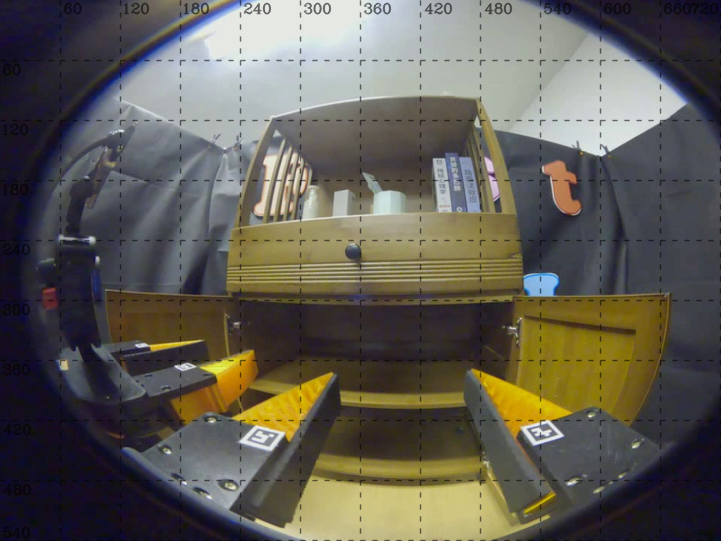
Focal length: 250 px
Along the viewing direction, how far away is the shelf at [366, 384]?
approximately 471 millimetres
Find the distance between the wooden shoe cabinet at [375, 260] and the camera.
approximately 375 millimetres
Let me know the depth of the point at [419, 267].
approximately 359 millimetres
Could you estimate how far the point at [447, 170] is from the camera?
approximately 629 millimetres
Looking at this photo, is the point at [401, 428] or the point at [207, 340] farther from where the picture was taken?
the point at [401, 428]
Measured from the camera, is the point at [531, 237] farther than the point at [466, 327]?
yes
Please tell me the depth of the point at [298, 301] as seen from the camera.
approximately 403 millimetres
